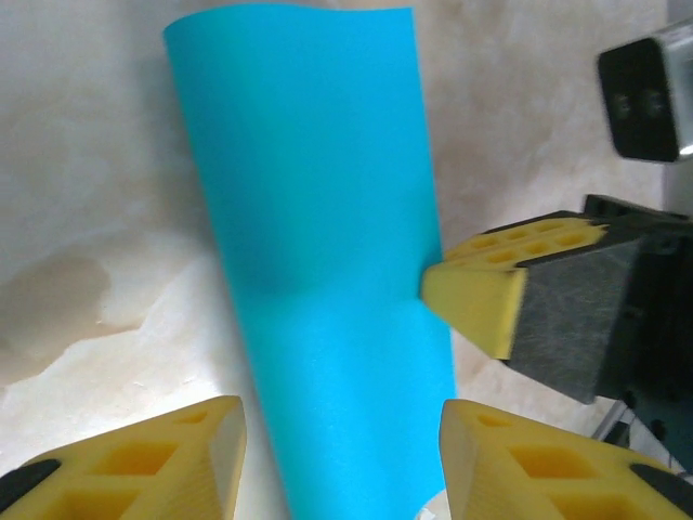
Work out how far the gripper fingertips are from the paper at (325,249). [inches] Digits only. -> 2.1
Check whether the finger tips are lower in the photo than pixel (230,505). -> no
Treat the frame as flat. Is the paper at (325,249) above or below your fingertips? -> above
